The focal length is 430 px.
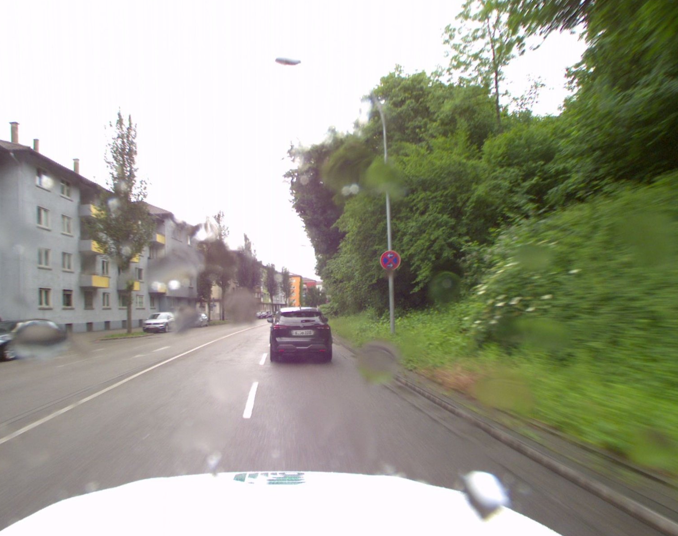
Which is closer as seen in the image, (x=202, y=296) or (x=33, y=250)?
(x=33, y=250)

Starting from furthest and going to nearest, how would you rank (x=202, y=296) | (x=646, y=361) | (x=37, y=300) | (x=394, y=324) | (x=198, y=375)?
(x=202, y=296) > (x=37, y=300) > (x=394, y=324) > (x=198, y=375) > (x=646, y=361)

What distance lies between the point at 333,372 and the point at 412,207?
10609 millimetres

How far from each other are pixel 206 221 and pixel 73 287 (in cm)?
2172

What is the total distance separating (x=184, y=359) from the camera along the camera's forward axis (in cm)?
1255

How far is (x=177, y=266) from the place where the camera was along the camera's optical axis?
161 ft

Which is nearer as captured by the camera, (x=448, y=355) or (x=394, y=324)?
(x=448, y=355)

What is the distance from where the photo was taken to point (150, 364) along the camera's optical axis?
457 inches

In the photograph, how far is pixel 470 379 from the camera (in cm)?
720

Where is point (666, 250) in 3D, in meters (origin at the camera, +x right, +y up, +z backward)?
(5.13, 0.21, -8.12)

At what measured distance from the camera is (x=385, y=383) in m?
9.14

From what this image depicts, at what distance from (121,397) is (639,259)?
30.1 ft

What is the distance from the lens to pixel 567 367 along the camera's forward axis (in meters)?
7.26

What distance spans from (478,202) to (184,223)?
136 ft

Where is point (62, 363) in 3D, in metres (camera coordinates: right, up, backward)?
(-8.81, -2.97, -12.28)

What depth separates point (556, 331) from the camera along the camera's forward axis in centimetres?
789

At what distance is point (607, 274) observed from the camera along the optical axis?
841 centimetres

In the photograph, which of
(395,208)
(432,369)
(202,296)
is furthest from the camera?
(202,296)

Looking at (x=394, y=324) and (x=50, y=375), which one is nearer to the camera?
(x=50, y=375)

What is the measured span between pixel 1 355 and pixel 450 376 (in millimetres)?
14567

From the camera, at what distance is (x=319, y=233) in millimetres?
45026

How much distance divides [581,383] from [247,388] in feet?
17.3

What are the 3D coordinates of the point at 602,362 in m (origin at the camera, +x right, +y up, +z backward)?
(3.65, -1.37, -6.87)
